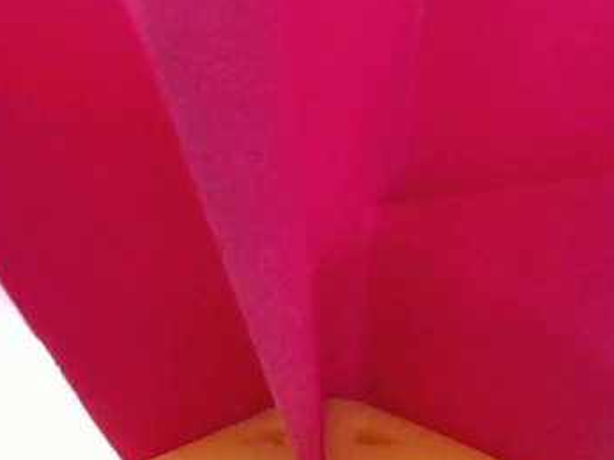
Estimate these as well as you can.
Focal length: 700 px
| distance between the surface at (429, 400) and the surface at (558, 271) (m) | 0.02 |
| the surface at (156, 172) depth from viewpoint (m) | 0.09 |
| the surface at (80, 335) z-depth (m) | 0.09 |
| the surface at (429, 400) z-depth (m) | 0.09 |
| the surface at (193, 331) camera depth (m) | 0.09 |
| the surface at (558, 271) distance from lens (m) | 0.08 |
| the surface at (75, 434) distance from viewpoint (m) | 0.10 |
